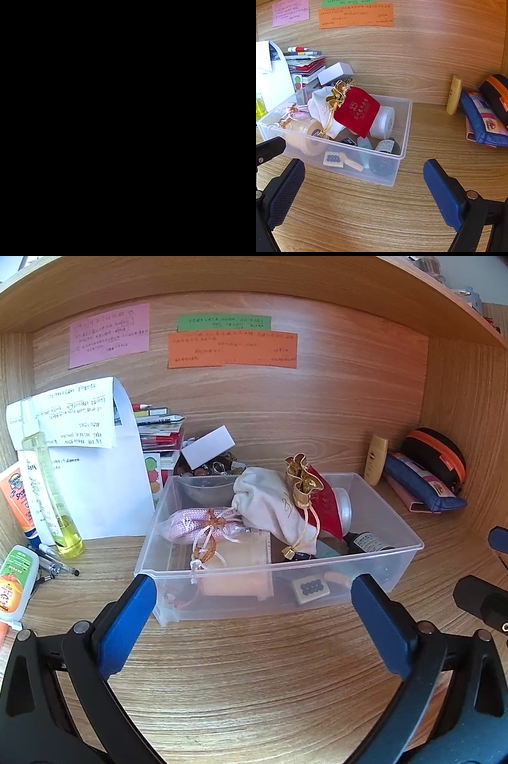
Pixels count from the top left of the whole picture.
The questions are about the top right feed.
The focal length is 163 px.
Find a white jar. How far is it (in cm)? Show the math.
Pixel: (383, 122)
Edges: (378, 138), (388, 106)
Apparent size = √((388 − 378)² + (138 − 106)²) = 34 px
Real size ≈ 6.1 cm
Distance = focal length × real size ÷ apparent size = 163 × 6.1 ÷ 34 = 29.2 cm
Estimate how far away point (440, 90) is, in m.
0.41
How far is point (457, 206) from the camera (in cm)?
6.1
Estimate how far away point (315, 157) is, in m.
0.25
